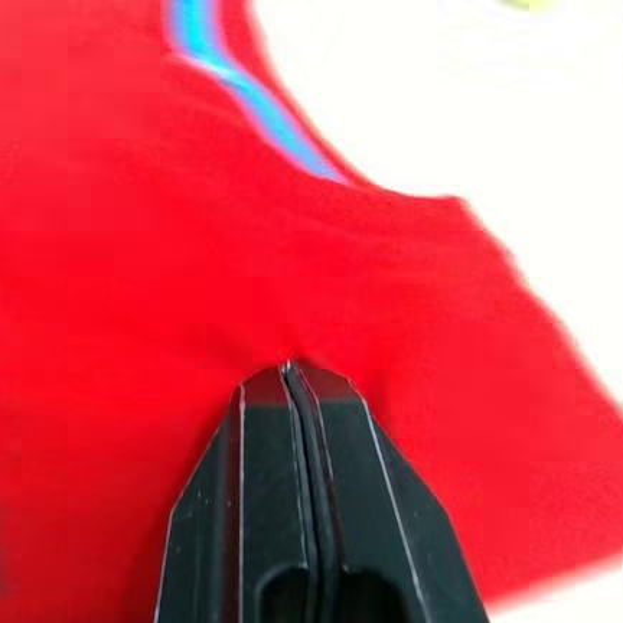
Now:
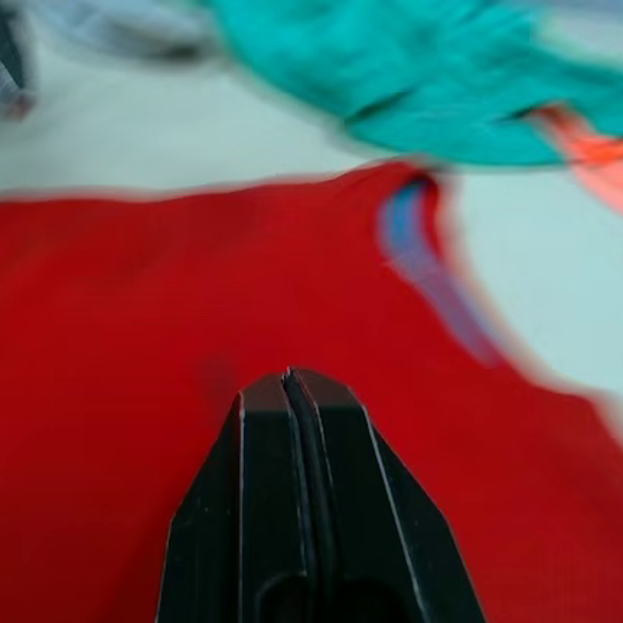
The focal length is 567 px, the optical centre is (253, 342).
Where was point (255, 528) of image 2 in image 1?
on the gripper
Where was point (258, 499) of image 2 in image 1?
on the gripper
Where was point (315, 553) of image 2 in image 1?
on the gripper
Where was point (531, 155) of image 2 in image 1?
out of view
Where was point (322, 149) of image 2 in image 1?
out of view
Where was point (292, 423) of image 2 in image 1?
on the gripper
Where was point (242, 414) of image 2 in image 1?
on the gripper
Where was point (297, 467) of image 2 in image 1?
on the gripper
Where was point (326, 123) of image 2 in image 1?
out of view
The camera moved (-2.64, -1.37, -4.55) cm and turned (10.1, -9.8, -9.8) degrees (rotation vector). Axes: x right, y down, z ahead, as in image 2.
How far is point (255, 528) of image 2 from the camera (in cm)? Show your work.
Same point in image 1: it moves with the camera, so can't triangulate
Depth: about 5.9 cm
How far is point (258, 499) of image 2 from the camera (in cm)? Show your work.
Same point in image 1: it moves with the camera, so can't triangulate
Depth: about 6.2 cm
